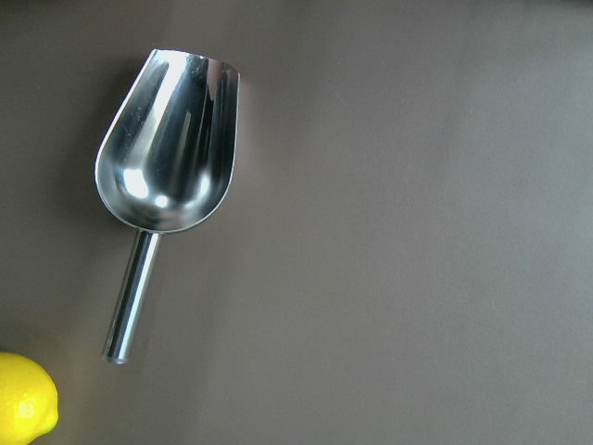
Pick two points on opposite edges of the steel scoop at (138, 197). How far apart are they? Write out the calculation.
Real size: about 7.7 cm
Edge pixels: (94, 173), (193, 226)
Apparent size = sqrt((193 - 94)^2 + (226 - 173)^2) = 112 px
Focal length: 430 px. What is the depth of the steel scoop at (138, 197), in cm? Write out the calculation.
Distance = focal length * real size / apparent size = 430 * 7.7 / 112 = 29.6 cm
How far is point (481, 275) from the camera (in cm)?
35.1
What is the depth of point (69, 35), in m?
0.34
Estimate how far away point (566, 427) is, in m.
0.35
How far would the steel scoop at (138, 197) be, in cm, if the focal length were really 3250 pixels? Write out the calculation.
Distance = focal length * real size / apparent size = 3250 * 7.7 / 112 = 223.4 cm
